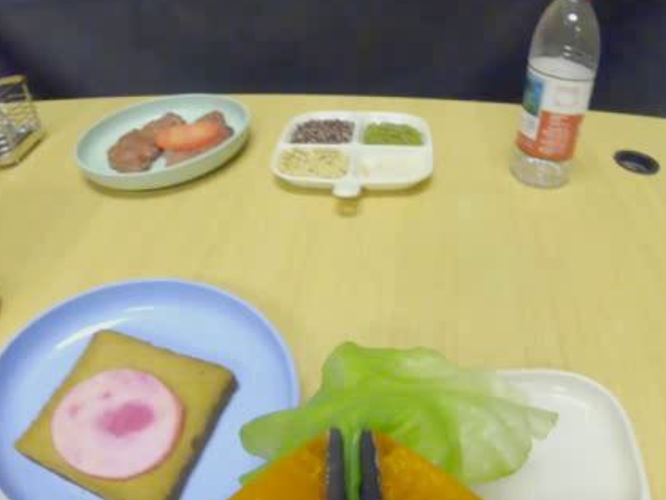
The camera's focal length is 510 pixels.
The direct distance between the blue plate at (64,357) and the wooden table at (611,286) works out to 0.40 m.
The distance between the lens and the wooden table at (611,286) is 0.36 m.
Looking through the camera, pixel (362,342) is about 0.33 m away.
